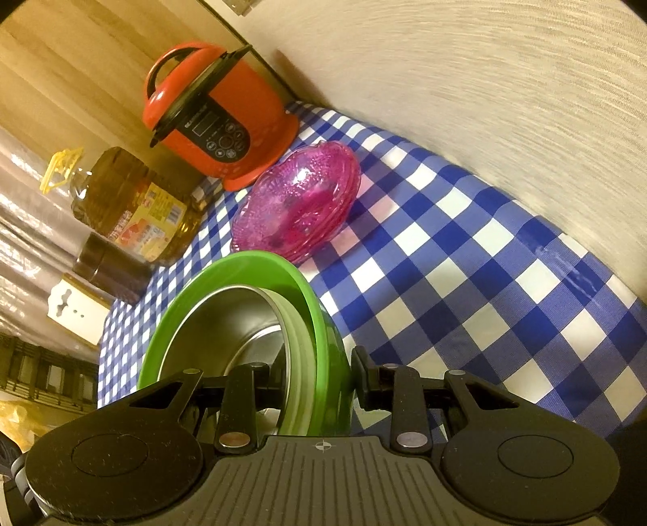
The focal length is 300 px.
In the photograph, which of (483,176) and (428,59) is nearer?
(428,59)

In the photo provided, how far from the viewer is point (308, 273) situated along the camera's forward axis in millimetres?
339

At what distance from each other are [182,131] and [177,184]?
0.287 m

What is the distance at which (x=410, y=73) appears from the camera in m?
0.217

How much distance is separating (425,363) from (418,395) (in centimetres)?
15.6

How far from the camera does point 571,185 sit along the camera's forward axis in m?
0.149

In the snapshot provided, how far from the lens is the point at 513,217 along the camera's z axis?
0.220 metres

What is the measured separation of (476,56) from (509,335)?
195mm

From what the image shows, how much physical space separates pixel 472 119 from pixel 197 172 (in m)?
0.649

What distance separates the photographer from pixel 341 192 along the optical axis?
12.09 inches

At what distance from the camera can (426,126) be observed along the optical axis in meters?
0.284

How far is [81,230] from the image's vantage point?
130.5 centimetres

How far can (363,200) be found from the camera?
34.1 centimetres

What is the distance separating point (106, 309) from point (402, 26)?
1.727 metres

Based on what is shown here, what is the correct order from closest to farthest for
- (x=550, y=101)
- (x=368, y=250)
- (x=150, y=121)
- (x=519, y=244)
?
1. (x=550, y=101)
2. (x=519, y=244)
3. (x=368, y=250)
4. (x=150, y=121)

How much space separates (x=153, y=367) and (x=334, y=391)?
0.121 meters

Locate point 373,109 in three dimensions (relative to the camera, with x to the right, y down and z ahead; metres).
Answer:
(0.069, -0.232, 0.361)

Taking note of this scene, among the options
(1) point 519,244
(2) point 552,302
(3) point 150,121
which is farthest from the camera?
(3) point 150,121

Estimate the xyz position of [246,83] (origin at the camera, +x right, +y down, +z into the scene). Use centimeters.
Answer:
(-12.6, -32.2, 41.1)

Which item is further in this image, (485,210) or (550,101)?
(485,210)

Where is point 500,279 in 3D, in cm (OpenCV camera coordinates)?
(14.0, 0.0, 20.9)

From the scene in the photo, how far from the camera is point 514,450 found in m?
0.047
